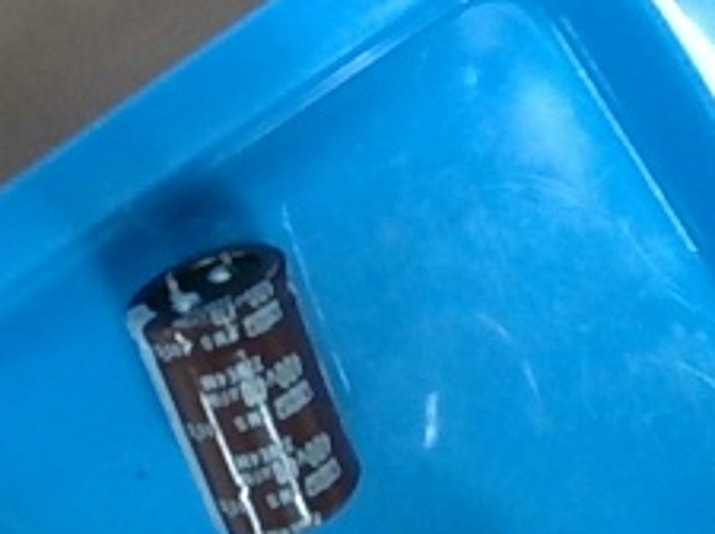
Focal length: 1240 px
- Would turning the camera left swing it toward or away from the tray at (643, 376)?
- Away from.
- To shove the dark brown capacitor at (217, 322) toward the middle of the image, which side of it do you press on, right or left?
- Left.
